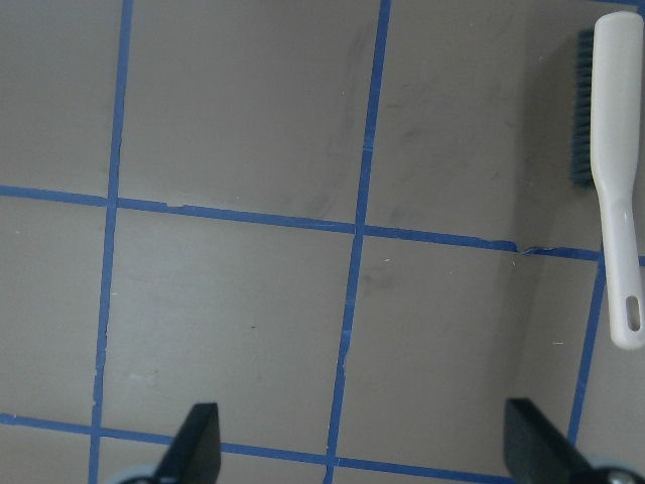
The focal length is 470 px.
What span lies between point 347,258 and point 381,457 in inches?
8.23

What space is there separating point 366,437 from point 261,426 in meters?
0.11

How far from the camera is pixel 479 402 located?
0.47 metres

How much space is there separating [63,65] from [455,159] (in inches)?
15.30

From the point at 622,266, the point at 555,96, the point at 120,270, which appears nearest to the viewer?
the point at 622,266

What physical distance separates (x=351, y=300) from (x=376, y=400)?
106 mm

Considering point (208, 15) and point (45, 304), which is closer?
point (208, 15)

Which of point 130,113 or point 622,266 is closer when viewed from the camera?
point 622,266

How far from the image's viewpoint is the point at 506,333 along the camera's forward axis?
1.516 ft

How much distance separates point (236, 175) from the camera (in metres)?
0.46

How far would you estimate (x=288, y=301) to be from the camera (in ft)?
1.53

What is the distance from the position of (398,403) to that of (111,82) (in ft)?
1.40

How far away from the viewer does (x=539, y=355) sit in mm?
463

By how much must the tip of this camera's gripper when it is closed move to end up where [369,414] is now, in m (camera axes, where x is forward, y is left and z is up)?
(0.315, -0.031, -0.119)

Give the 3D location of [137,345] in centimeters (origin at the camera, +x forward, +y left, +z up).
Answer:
(47.5, 19.5, -10.9)

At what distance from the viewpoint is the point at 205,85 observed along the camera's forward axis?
1.467 ft

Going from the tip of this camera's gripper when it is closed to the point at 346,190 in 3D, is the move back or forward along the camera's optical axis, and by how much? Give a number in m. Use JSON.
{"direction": "forward", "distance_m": 0.294}

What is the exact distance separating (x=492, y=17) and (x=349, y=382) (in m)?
0.38

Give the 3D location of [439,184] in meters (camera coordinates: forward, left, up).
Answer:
(0.450, -0.108, 0.053)

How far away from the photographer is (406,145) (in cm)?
44.7

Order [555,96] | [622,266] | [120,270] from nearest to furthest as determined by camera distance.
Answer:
[622,266]
[555,96]
[120,270]

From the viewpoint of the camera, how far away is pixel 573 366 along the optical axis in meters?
0.46

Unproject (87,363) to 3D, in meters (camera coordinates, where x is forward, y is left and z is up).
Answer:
(0.479, 0.248, -0.128)

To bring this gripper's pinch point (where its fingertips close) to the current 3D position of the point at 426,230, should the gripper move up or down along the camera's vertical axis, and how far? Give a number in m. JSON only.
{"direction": "up", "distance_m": 0.068}

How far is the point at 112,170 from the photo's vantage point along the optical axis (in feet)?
1.50

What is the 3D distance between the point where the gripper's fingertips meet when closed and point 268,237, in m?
0.32

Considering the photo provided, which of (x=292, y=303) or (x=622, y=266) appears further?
(x=292, y=303)
